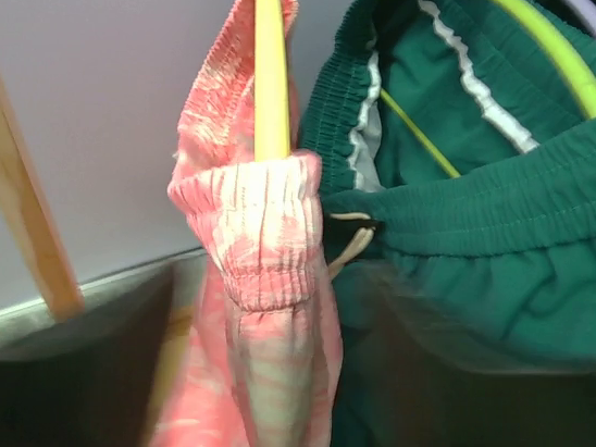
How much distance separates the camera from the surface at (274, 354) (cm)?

Somewhere near 12 centimeters.

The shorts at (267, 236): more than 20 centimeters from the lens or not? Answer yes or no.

no

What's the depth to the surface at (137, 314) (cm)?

Roughly 11 centimeters from the viewpoint.

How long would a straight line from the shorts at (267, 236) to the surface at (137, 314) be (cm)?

4 centimeters

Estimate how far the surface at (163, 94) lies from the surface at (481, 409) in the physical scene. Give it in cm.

Close to 53 centimeters.

